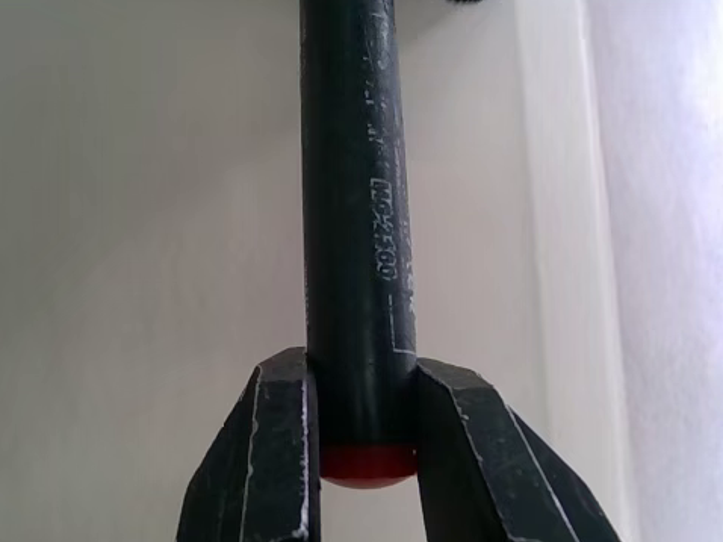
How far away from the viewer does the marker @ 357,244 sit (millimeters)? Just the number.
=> 96
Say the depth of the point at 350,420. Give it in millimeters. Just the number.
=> 88
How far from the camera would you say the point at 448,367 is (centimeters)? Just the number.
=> 9.5
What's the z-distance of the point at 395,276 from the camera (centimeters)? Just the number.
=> 9.6
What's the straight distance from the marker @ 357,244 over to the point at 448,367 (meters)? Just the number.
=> 0.024
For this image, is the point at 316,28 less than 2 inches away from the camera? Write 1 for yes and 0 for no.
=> 0
